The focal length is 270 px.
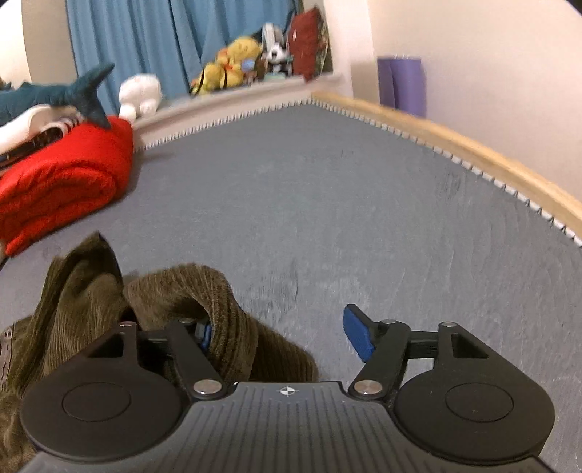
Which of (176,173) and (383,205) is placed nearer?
(383,205)

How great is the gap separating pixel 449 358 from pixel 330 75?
136.5cm

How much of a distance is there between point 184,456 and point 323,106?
1.243m

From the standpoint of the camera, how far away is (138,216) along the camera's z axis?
57.2cm

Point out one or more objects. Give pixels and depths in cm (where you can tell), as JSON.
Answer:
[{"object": "wooden bed rail", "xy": [454, 145], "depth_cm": 52.4}, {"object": "pants", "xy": [108, 309]}, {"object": "plush shark", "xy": [54, 95]}]

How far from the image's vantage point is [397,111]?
76.1 centimetres

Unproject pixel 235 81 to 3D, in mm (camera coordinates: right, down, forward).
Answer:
(-270, -802, 1145)

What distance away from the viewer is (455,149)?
20.71 inches

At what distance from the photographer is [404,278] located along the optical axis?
0.318 metres

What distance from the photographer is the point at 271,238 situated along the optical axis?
424 mm

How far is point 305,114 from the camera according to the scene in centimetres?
102.0

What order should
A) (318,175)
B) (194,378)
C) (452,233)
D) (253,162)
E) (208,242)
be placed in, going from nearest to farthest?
1. (194,378)
2. (452,233)
3. (208,242)
4. (318,175)
5. (253,162)

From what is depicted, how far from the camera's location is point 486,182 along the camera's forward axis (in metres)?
0.457

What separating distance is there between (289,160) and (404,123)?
34.2 cm

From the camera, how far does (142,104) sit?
39.48 inches

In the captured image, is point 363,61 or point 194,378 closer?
point 194,378

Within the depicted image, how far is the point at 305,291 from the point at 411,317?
0.131 m

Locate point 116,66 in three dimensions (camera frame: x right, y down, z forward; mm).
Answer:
(-1139, -1172, 1224)
